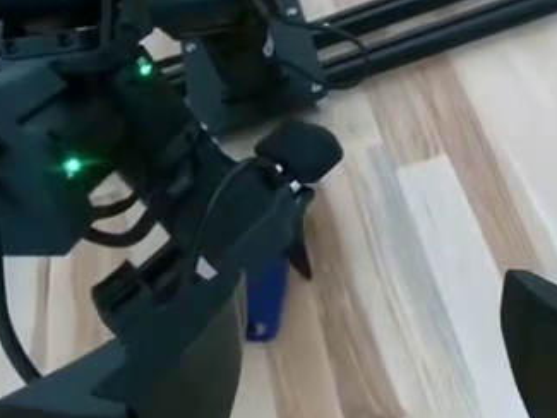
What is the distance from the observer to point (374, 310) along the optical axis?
1.287ft

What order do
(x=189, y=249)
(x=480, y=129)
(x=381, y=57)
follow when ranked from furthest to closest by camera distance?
(x=381, y=57)
(x=480, y=129)
(x=189, y=249)

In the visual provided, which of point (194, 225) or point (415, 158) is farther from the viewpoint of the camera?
point (415, 158)

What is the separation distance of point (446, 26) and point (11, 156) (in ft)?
1.277

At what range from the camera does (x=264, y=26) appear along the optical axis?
0.445m

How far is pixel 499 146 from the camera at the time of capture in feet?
1.392

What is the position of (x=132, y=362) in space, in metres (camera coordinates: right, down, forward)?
(-0.018, 0.019, 0.070)

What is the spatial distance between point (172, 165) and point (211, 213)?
1.26 inches

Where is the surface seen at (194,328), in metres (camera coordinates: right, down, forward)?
(-0.012, 0.017, 0.080)

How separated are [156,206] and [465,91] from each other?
0.292 m

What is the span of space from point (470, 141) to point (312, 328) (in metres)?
0.194

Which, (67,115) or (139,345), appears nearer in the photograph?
(139,345)

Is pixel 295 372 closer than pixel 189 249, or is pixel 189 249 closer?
pixel 189 249

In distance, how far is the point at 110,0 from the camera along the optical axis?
0.232m

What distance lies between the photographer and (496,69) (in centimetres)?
46.2

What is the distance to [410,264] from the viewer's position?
1.316 ft

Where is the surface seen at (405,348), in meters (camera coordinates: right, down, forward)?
(0.087, 0.095, 0.373)

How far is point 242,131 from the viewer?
0.508 metres

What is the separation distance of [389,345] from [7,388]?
0.993 ft

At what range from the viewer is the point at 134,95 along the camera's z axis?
10.39 inches

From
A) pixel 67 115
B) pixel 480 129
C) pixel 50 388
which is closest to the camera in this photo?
pixel 50 388

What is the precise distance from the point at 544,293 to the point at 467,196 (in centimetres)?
34.0

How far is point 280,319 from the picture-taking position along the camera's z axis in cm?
40.8
